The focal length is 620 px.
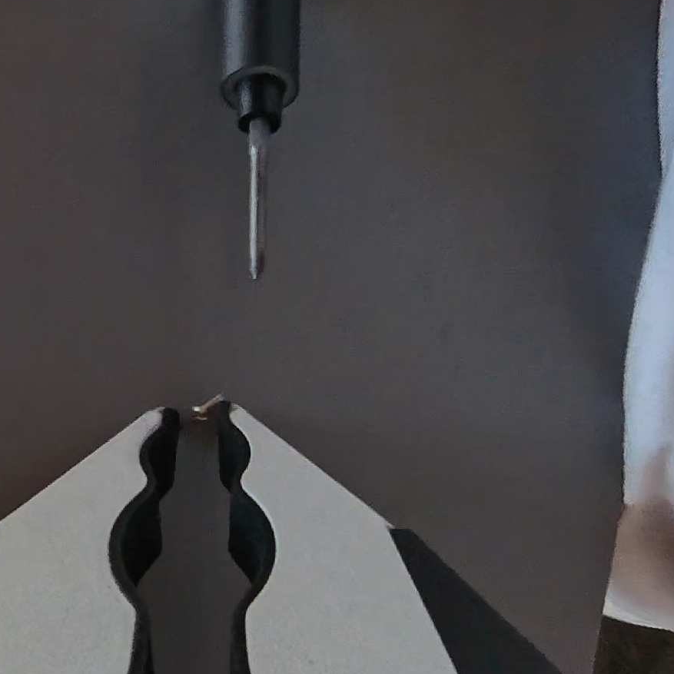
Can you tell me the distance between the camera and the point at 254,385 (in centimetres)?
15.6

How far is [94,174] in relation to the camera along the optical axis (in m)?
0.15

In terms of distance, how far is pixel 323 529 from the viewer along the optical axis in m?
0.09

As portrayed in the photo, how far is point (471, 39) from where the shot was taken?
7.17 inches

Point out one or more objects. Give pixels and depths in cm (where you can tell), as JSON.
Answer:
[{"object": "tiny silver screw", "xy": [205, 408]}, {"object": "screwdriver", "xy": [257, 10], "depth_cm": 13.9}]

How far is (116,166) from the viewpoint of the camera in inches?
6.08
